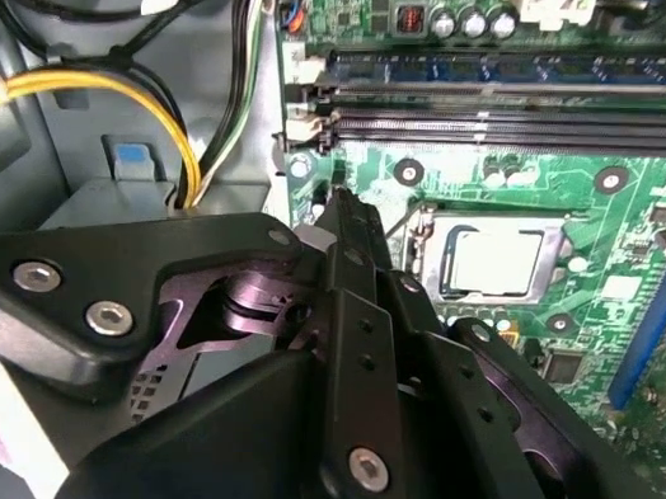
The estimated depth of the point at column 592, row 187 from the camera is 0.195 m.
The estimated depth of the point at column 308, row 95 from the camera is 0.167 m.
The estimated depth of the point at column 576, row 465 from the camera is 0.093 m.
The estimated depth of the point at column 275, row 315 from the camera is 0.114 m.
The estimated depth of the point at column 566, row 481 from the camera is 0.094 m.
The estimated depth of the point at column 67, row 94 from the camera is 0.206 m.
